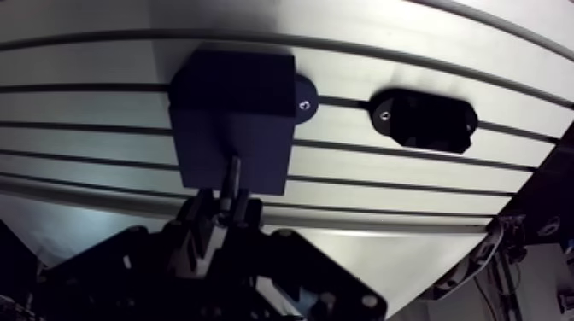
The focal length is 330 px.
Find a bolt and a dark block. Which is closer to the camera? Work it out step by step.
Bolt: pixel (369, 300), depth: about 9.4 cm
Dark block: pixel (231, 87), depth: about 19.7 cm
Depths: 9.4 < 19.7
Closer to the camera: bolt
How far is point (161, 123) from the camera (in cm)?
27.9
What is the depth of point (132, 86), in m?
0.253
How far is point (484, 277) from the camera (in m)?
2.061
